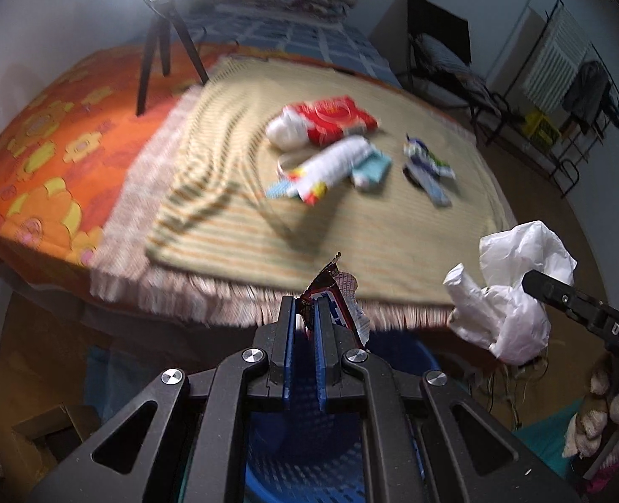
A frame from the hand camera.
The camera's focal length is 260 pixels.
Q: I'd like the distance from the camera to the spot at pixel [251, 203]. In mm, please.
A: 232 mm.
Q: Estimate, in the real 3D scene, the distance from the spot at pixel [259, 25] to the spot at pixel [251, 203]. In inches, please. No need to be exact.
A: 39 in.
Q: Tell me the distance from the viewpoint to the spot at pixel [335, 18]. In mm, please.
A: 862 mm.
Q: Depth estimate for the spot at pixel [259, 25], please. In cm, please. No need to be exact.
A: 72 cm.
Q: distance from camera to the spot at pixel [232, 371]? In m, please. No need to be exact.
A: 0.07 m.
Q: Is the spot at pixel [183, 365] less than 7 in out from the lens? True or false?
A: False.
